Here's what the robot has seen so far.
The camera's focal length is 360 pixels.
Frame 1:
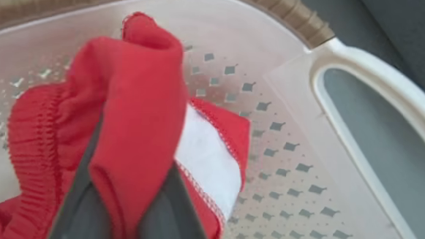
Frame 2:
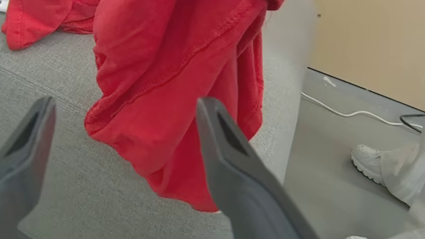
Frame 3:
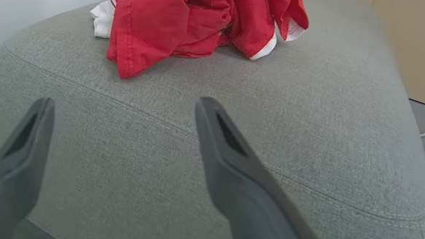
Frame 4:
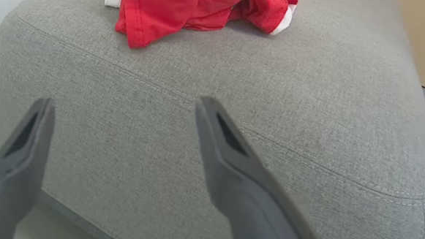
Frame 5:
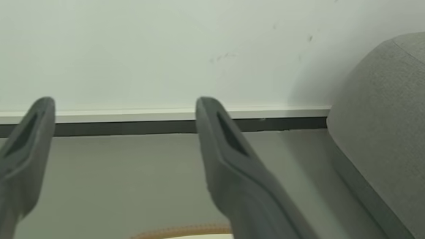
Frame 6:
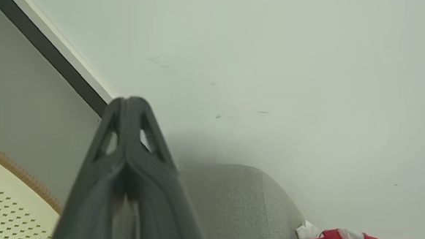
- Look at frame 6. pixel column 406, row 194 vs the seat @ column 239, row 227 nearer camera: The seat @ column 239, row 227
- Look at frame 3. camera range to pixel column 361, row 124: 424mm
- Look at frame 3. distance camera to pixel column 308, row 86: 455mm
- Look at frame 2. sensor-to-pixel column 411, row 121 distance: 1516mm
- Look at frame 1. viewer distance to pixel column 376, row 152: 398mm
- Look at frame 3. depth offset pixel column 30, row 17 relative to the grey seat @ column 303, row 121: 198mm
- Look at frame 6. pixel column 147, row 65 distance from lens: 733mm
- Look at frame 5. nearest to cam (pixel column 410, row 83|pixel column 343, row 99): Pixel column 410, row 83
